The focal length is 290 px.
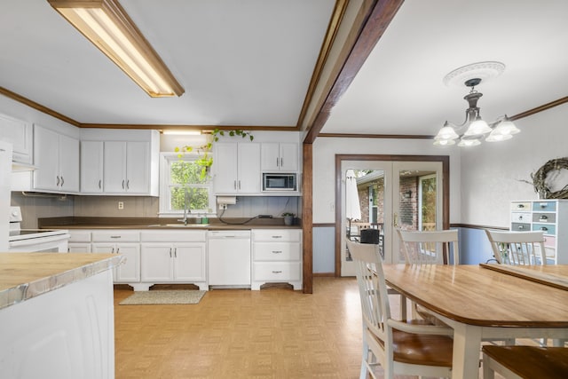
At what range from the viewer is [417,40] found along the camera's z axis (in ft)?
6.92

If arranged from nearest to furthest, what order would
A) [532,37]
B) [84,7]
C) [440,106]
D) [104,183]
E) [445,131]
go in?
[84,7] < [532,37] < [445,131] < [440,106] < [104,183]

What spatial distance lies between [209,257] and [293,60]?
2.75 m

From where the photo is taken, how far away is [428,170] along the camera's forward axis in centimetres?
494

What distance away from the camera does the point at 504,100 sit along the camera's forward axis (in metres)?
3.29

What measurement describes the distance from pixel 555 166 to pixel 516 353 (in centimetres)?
299

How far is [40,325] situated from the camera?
2.77ft

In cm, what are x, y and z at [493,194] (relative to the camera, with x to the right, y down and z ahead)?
(305, 8, 427)

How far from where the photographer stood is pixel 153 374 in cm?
206

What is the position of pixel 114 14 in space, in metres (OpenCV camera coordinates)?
(-1.01, -1.05, 1.75)

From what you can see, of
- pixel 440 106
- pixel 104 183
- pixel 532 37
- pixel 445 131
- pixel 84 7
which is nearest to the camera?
pixel 84 7

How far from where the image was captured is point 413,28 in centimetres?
198

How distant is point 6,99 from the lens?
311 cm

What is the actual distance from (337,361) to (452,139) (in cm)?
211

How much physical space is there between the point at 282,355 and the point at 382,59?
2.50 meters

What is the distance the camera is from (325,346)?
2.45 m

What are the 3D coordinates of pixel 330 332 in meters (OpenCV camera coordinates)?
(0.43, 1.33, 2.72)

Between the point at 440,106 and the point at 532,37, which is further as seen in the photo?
the point at 440,106

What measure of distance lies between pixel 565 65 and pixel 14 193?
19.0ft

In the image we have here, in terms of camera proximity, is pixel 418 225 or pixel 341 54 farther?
pixel 418 225

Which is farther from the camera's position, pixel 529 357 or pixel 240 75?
pixel 240 75

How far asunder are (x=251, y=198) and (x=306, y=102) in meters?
1.90

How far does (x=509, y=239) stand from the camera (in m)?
2.27
